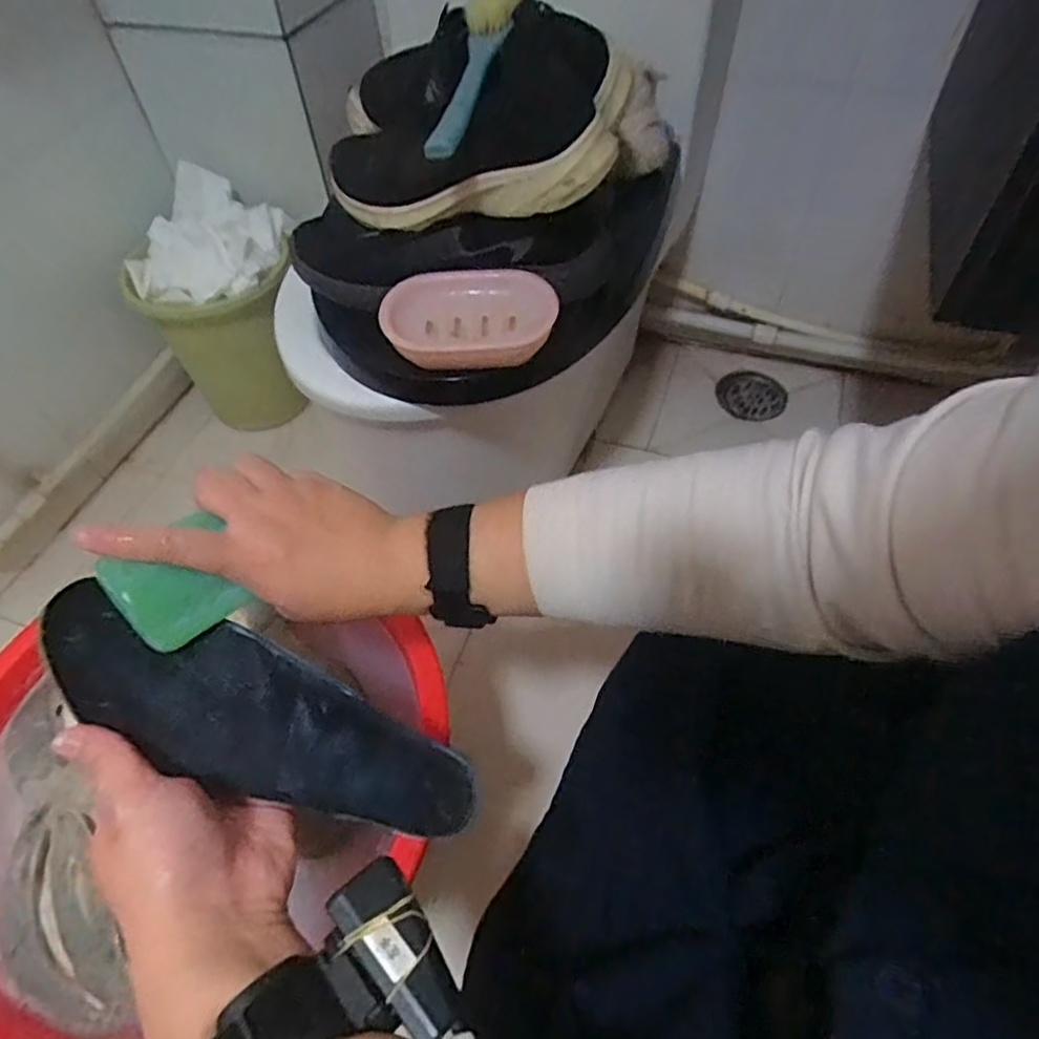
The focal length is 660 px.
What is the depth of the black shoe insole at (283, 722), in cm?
34.7
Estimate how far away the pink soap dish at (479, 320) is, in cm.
57.2
